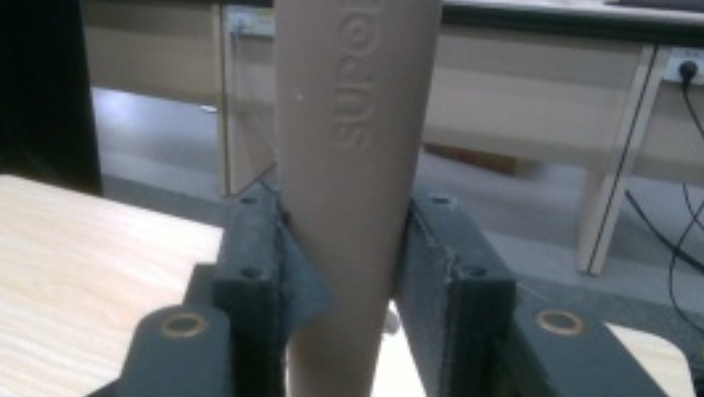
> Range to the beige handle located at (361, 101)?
0.3 feet
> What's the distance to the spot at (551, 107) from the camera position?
5.0 feet
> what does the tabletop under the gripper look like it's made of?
light wood or wood-look laminate
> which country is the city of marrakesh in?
morocco
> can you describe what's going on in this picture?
a dark gripper is holding a beige, handle-like object upright between its two jaws, above a light wood-look table. behind it there are office-style desks with panels, a plug in a socket and some black cables hanging on the right.
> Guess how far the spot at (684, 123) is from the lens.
4.8 feet
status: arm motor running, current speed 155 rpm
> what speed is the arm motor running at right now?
155 rpm
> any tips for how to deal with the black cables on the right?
keep clear so they don't snag
